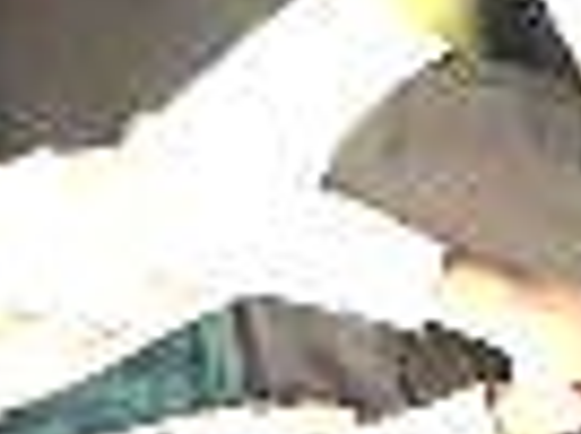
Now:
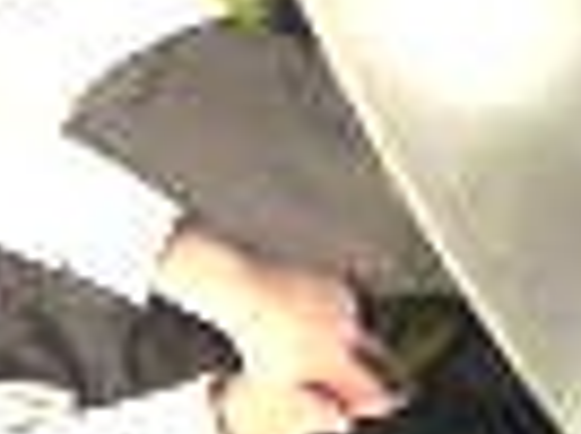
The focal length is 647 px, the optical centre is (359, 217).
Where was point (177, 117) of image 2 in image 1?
[427, 159]
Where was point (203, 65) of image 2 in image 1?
[442, 106]
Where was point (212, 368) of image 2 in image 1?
[483, 378]
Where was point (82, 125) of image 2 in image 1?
[339, 179]
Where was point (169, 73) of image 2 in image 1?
[411, 118]
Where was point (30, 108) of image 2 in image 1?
[287, 171]
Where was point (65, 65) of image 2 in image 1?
[310, 123]
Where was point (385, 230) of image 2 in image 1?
out of view
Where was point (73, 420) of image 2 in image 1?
out of view
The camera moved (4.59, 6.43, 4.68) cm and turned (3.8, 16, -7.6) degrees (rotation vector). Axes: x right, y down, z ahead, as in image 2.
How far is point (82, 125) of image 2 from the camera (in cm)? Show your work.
Same point in image 1: (339, 179)
Lens distortion: too large to triangulate
Depth by eye ≈ 46.3 cm
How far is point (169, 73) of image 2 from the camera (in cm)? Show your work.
Same point in image 1: (411, 118)
Lens distortion: too large to triangulate
Depth by eye ≈ 47.0 cm
